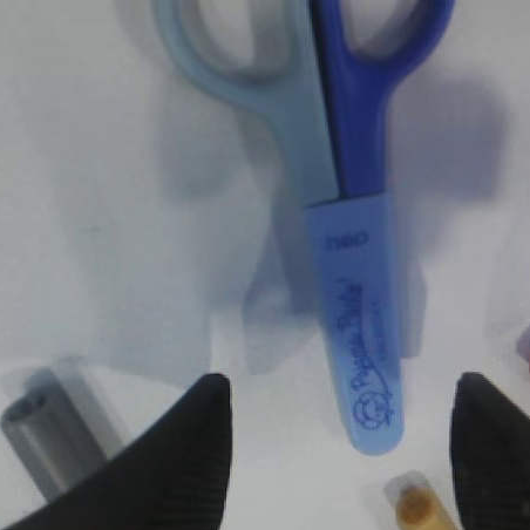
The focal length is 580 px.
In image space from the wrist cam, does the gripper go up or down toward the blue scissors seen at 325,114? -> Up.
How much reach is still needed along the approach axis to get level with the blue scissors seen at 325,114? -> 0.4 in.
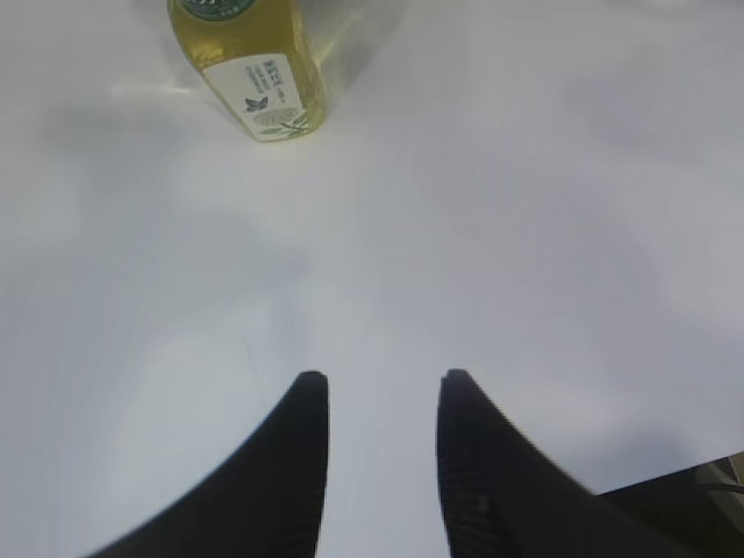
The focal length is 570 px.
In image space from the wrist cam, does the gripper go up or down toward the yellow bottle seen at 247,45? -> Up.
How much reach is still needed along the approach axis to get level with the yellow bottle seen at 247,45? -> 7.9 in.
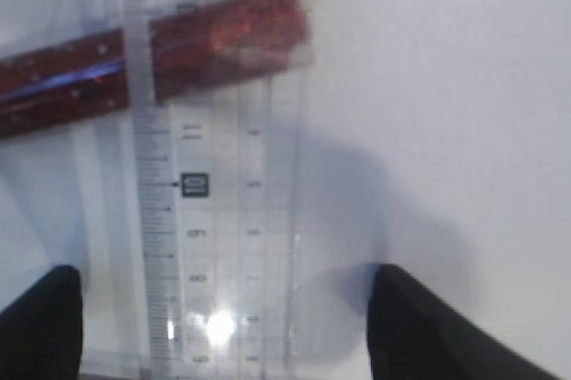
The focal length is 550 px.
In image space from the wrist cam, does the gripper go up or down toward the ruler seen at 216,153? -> Up.
